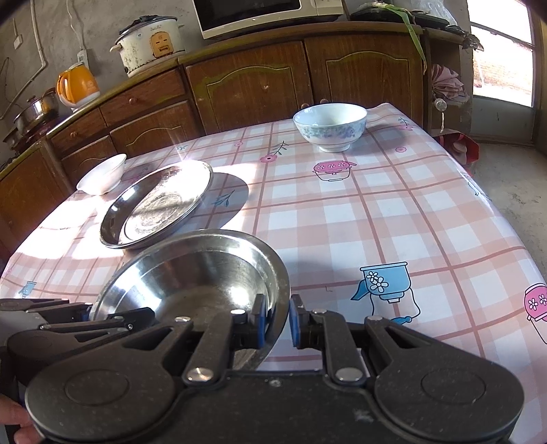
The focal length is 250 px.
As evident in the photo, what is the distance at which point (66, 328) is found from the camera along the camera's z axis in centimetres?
11.8

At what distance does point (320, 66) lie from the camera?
0.625m

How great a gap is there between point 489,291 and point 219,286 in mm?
250

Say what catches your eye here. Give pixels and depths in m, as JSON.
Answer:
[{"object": "table", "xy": [376, 219], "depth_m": 0.277}]

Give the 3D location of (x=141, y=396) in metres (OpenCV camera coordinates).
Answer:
(-0.031, 0.036, 0.045)

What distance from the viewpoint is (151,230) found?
354mm

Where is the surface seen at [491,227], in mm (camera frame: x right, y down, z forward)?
(249, -15, 212)

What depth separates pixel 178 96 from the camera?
0.715 m

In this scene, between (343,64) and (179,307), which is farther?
(343,64)

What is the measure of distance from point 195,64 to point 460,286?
0.856m

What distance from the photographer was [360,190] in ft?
1.057

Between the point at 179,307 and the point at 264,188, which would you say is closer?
the point at 179,307

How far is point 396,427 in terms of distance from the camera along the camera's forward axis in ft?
0.124

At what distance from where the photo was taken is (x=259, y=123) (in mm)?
768

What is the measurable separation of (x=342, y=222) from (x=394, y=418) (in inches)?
10.15

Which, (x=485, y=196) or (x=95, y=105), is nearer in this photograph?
(x=485, y=196)

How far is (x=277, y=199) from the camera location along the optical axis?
0.347m

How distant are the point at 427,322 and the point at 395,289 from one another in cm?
4.4
